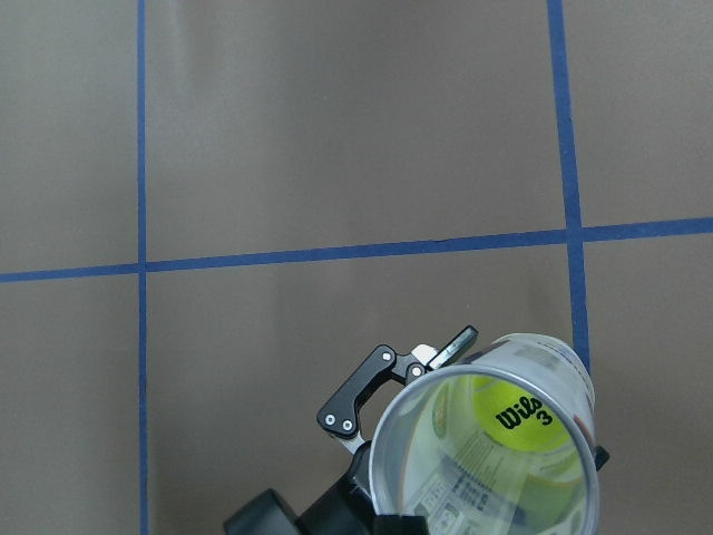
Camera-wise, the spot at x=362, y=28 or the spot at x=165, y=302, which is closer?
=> The spot at x=362, y=28
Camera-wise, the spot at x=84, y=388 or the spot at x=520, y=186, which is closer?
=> The spot at x=520, y=186
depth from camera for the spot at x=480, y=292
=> ~37.8 cm
